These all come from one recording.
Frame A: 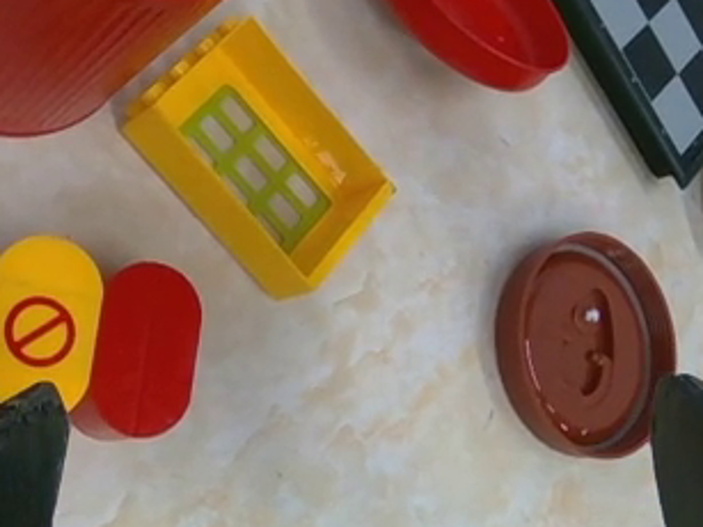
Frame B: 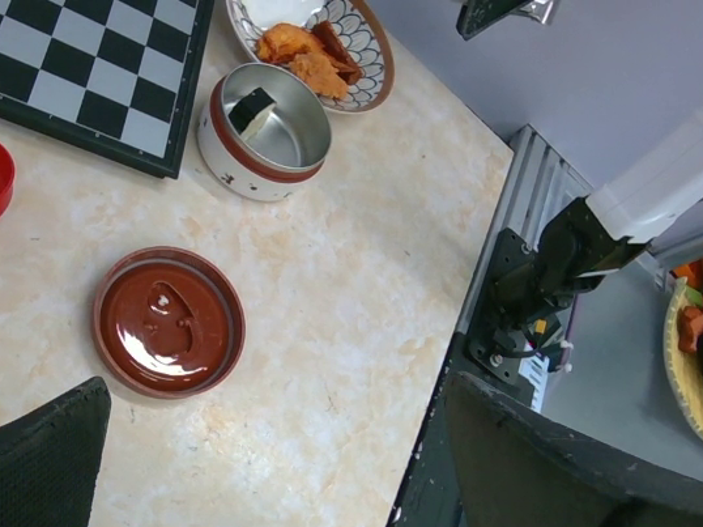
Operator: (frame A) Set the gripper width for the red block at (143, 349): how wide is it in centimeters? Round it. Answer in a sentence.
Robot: A grasp on the red block at (143, 349) requires a jaw opening of about 4 cm.
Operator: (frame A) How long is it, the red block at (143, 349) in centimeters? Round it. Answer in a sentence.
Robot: Taking its longest dimension, the red block at (143, 349) measures about 6 cm.
